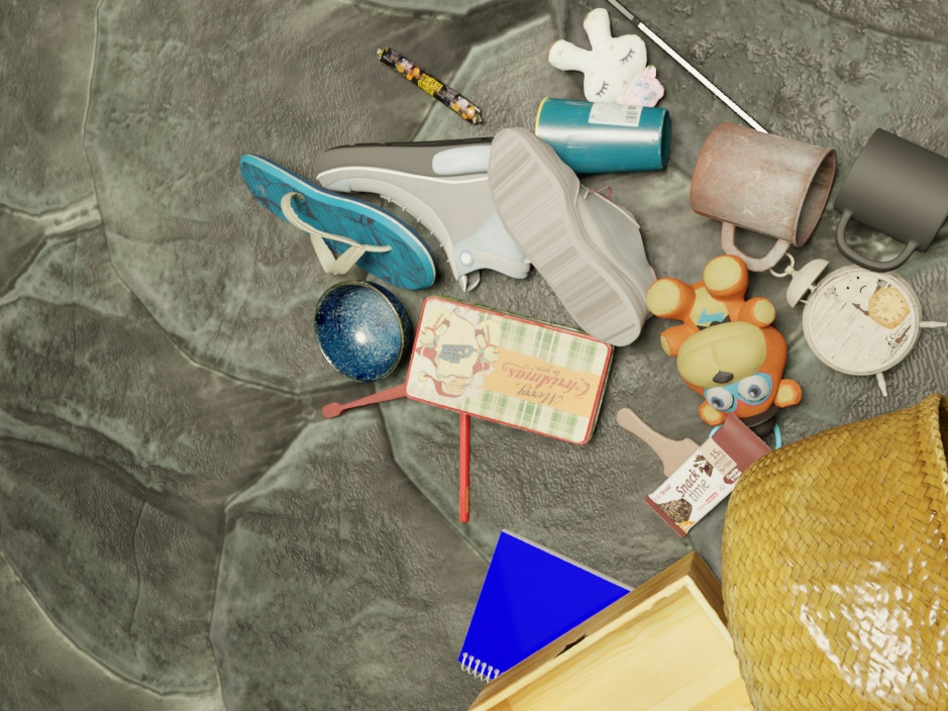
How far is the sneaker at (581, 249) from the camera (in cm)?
90.5
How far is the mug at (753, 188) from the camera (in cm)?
84.6
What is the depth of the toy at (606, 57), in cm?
91.8
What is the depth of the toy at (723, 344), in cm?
86.9
